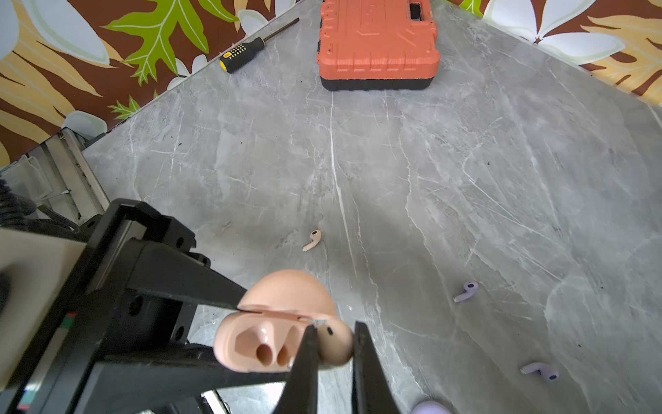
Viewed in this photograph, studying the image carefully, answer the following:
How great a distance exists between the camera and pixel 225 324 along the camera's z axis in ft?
0.323

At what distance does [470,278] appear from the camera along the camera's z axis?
0.952 ft

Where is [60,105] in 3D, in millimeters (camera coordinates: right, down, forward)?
(-459, -160, 395)

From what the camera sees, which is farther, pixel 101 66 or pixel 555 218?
pixel 101 66

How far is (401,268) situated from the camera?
0.979 ft

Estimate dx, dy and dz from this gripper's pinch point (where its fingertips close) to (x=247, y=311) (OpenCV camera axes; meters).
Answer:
(-0.037, -0.007, 0.009)

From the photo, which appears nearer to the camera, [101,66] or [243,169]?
[243,169]

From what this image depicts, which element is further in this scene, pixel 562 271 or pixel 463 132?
pixel 463 132

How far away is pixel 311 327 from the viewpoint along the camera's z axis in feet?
0.300

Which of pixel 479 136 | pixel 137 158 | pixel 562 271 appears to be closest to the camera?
pixel 562 271

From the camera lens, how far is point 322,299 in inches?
4.24

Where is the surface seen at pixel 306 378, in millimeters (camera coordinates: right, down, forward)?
(-7, 48, 70)

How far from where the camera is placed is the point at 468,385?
25.1cm

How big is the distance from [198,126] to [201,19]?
226 millimetres

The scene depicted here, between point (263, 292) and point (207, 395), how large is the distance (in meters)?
0.257

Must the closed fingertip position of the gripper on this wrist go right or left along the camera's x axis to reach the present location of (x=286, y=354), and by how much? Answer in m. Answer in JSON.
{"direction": "left", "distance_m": 0.020}

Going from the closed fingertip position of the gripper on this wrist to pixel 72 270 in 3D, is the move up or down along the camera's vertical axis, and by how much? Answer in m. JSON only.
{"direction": "up", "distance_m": 0.024}

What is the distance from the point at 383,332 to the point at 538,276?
203 mm

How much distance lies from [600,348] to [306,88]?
20.10 inches

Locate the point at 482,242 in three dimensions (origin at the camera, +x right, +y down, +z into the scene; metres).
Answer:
(0.201, 0.044, 0.304)

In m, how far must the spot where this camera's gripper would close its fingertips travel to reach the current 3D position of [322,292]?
0.019

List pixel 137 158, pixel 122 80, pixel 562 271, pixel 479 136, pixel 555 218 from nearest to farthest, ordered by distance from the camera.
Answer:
pixel 562 271, pixel 555 218, pixel 479 136, pixel 137 158, pixel 122 80

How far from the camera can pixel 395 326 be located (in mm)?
276

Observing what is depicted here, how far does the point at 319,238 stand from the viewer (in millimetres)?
316

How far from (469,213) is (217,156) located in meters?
0.388

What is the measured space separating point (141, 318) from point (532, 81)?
576mm

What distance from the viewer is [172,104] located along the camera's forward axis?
42.7 cm
